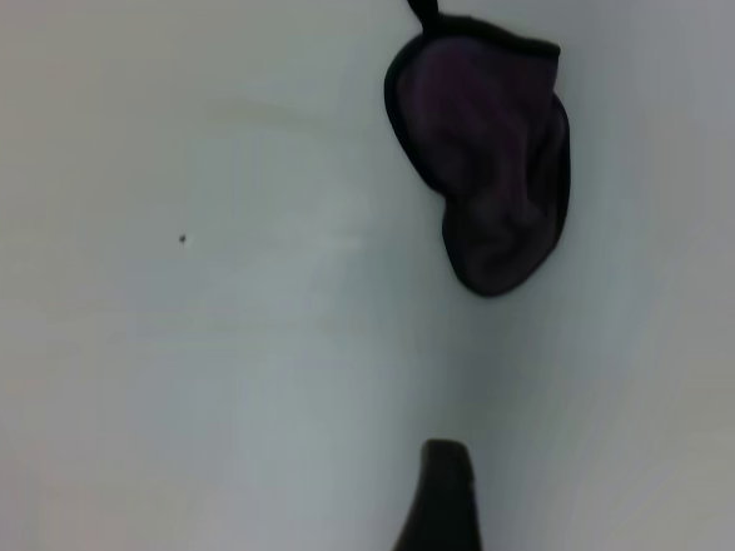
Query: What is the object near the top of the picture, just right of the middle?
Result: It is a crumpled dark purple cloth with black edging.
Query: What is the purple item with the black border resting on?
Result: A plain white surface
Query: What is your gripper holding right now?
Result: Nothing that can be seen
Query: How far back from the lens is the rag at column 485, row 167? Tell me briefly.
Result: In this image, the depth of the rag at column 485, row 167 is roughly 45.6 centimeters.
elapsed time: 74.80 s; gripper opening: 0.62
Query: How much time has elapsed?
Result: 74.80 s
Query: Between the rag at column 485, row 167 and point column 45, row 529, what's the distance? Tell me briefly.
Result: Straight-line distance, the rag at column 485, row 167 to point column 45, row 529: 35.8 centimeters.
